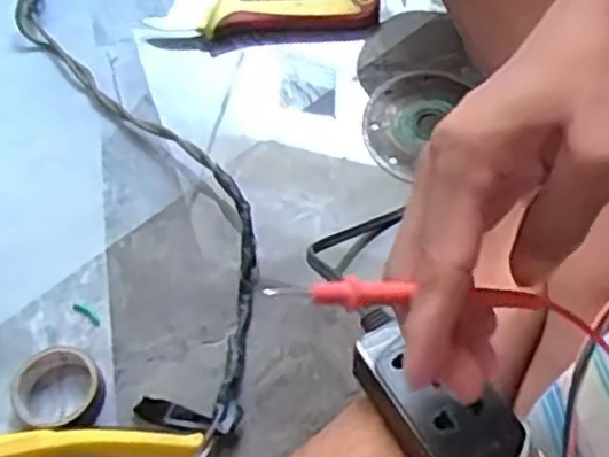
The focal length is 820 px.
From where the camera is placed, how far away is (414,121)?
55.1cm

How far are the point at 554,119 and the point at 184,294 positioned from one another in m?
0.291

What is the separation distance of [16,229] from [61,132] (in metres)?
0.070

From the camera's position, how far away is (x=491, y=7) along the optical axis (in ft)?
1.473

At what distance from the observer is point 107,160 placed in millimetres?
544

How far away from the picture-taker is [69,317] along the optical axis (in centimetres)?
49.8

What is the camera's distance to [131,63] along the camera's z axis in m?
0.587

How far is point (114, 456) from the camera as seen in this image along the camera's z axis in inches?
17.65

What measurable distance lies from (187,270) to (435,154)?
266mm

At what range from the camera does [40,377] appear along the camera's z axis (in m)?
0.481

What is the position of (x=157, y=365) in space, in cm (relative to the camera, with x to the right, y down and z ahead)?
(-8.0, 7.5, 48.2)

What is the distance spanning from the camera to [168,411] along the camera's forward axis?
0.464 metres

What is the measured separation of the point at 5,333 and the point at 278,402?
0.161 meters

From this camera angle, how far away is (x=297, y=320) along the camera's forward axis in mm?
487

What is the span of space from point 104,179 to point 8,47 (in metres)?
0.135

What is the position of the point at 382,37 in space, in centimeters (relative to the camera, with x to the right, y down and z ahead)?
(5.8, -14.2, 59.6)

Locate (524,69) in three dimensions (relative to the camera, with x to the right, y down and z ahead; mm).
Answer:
(79, -57, 282)
